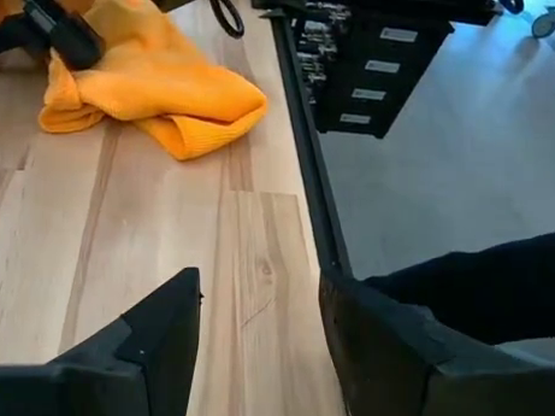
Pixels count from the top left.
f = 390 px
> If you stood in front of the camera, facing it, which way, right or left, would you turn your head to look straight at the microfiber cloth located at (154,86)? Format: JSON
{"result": "right"}
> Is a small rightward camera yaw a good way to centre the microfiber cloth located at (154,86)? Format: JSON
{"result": "no"}
